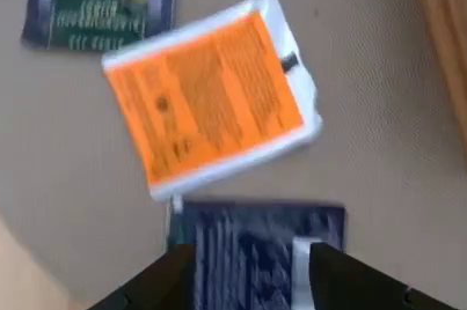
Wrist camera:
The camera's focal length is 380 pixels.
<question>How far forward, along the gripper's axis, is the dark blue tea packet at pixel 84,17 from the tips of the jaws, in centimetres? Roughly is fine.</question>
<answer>Still 8 cm.</answer>
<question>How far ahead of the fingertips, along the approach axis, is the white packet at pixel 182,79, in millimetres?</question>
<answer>Approximately 71 mm.</answer>
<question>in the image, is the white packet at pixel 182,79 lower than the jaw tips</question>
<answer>No.</answer>
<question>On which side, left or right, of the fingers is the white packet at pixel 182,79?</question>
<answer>Left, as far as I can tell.</answer>
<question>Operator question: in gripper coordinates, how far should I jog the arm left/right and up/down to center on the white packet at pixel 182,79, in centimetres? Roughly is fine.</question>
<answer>The sideways and vertical offset from the gripper's axis to the white packet at pixel 182,79 is 3 cm left and 5 cm up.</answer>
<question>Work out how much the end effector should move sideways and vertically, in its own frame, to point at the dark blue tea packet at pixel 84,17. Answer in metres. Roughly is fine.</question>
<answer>Move the gripper 0.07 m left and 0.07 m up.</answer>
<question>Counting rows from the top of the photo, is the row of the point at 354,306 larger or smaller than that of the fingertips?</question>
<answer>The row number is larger for the point at 354,306.</answer>
